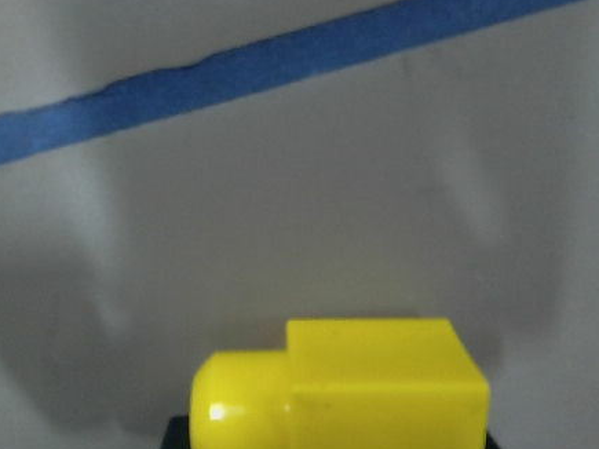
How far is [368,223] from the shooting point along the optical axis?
147mm

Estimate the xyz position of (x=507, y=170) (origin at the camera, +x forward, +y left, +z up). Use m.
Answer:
(0.148, -0.048, 0.012)

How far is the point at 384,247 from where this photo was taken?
149 mm

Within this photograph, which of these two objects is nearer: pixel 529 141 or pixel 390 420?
pixel 390 420

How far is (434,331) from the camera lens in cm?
14.6

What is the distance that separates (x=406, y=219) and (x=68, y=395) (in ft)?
0.292

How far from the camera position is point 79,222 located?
0.139 meters

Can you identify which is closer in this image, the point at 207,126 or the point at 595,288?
the point at 207,126

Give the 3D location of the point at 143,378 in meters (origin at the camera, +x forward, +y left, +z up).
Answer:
(0.150, 0.037, -0.036)

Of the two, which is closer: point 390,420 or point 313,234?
point 390,420

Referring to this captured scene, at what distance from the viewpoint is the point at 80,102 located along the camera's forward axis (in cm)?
13.2

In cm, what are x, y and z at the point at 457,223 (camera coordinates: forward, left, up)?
(15.0, -3.7, 0.0)

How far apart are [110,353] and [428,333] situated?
0.239ft

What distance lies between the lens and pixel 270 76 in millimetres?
136

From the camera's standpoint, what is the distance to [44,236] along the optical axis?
0.139 metres

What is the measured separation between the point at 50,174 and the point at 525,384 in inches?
4.91

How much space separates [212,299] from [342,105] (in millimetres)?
53

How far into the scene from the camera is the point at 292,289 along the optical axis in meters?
0.149

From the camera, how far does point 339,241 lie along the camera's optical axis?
0.147 m

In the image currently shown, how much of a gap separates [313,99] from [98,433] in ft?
0.306
